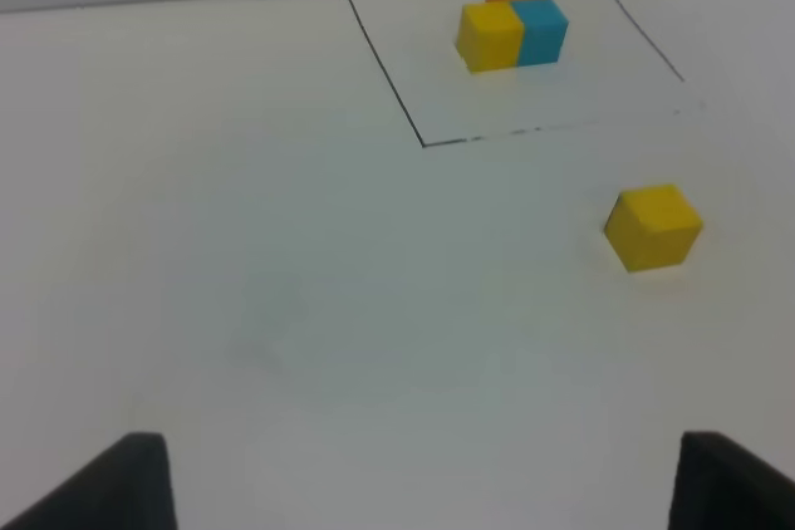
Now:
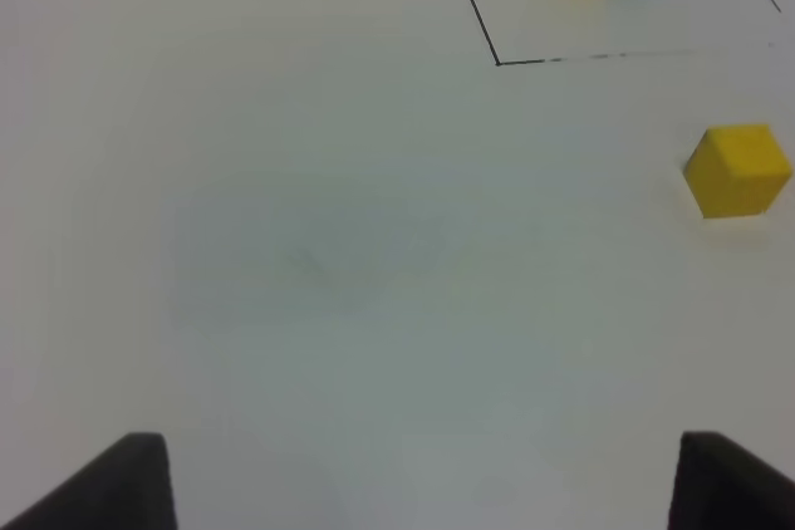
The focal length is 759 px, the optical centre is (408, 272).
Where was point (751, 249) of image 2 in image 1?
[674, 298]
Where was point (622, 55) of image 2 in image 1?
[538, 129]
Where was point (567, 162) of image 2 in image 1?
[496, 232]
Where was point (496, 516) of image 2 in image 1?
out of view
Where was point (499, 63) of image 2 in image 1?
[424, 145]
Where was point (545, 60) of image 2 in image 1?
[467, 139]
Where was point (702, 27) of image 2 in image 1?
[609, 97]
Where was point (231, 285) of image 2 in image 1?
[181, 382]
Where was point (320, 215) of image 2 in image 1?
[265, 304]
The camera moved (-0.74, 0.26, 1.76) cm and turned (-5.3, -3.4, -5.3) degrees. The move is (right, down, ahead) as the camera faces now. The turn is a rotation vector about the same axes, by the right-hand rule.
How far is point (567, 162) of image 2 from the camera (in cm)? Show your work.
Same point in image 1: (496, 232)
Lens distortion: small
Corrected for the turn = (496, 232) rotated by (5.3, 3.4, 5.3) degrees = (550, 171)
Parallax in x = 550 − 567 = -17 px
Pixels from centre = 550 − 408 = 142 px
Depth = (focal length × move right − pixels from centre × move ahead) / parallax = (759 × (-0.74) − 142 × 1.76) / (-17) = (-561.66 − 249.92) / (-17) = -811.58 / (-17) = 47.7 cm
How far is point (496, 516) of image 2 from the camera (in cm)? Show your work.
Same point in image 1: out of view, so can't triangulate
Depth by eye ≈ 35.1 cm
